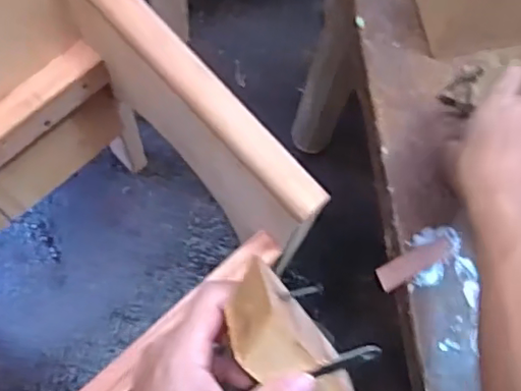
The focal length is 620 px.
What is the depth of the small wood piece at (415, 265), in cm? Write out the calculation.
Opposite edges: (379, 284), (452, 238)
Physical size ≈ 8.0 cm
Size in pixels = √((452 − 379)² + (284 − 238)²) = 86 px
Distance from the camera = focal length × physical size / size in pixels = 620 × 8.0 / 86 = 57.7 cm
